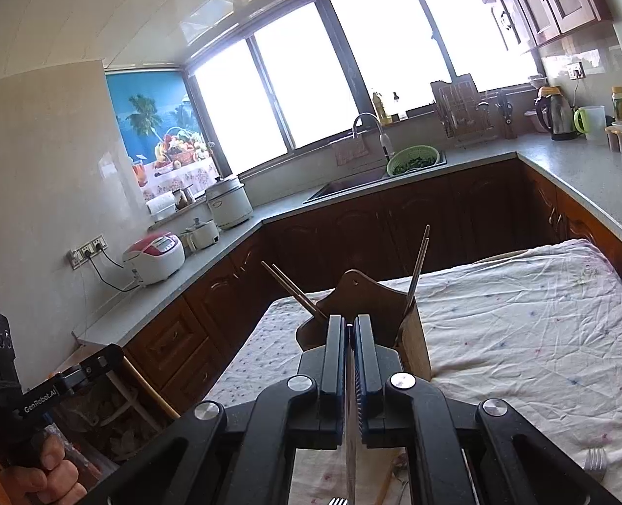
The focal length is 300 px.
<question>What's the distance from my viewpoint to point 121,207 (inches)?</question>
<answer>Around 59.6 inches.</answer>
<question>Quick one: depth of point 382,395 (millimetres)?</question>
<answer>Around 73 millimetres.</answer>
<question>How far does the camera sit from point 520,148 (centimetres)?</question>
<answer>About 107.1 centimetres.</answer>
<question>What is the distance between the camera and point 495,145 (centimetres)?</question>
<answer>Depth: 127.6 centimetres.</answer>
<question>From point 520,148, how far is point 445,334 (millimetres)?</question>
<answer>1140 millimetres or so.</answer>
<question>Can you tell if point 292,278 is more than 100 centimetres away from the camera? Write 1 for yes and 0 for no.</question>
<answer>1</answer>
